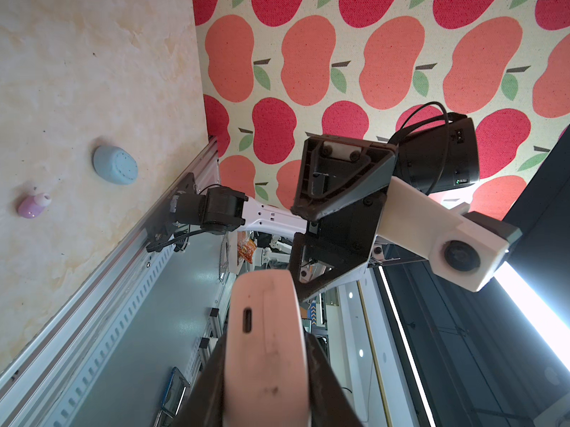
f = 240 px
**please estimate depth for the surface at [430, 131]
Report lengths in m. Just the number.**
0.231

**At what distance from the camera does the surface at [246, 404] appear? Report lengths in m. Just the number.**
0.069

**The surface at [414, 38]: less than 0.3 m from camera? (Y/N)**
N

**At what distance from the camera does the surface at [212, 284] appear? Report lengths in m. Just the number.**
0.828

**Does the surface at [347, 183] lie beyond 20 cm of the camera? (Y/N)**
N

